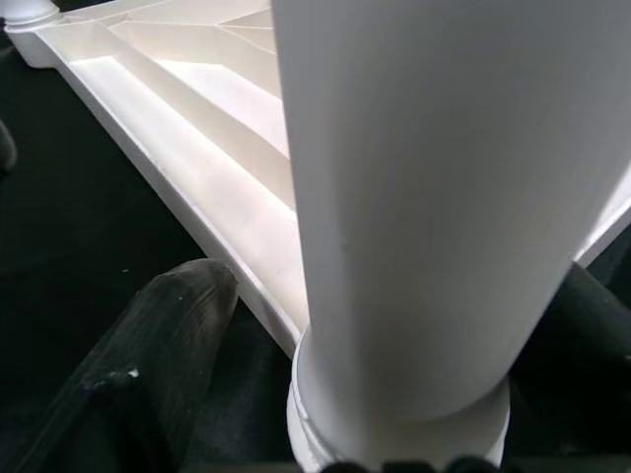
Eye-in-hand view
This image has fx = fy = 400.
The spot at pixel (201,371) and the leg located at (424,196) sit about 0.05 m from each other.
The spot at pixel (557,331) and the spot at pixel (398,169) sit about 0.04 m from each other.
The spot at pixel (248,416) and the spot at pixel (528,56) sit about 0.11 m from each other.
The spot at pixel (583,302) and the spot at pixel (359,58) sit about 0.05 m from each other.
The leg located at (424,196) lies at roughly 0.05 m from the camera.
